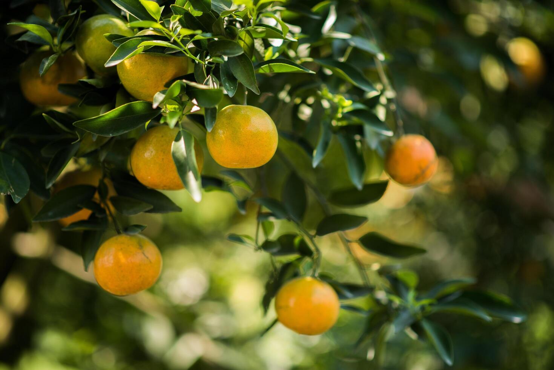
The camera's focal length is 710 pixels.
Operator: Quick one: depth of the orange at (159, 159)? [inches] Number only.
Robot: 24.6
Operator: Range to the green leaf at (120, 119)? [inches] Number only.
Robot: 23.2
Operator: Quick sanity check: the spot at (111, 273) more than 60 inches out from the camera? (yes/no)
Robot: No
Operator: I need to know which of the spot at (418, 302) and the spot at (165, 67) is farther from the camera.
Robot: spot at (418, 302)
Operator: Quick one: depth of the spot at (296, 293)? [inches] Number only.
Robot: 29.1
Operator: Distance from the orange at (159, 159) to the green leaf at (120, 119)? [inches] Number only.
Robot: 2.2
